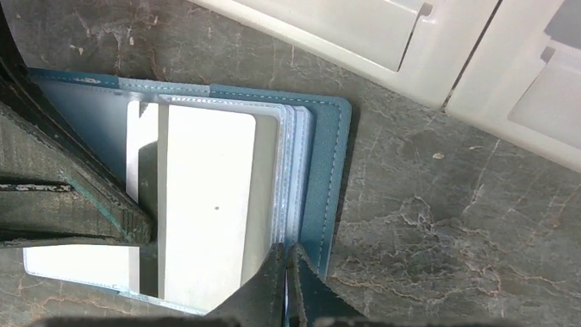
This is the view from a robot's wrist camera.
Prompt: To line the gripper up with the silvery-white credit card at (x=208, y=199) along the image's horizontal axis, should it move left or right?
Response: left

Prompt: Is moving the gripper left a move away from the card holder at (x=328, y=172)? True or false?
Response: true

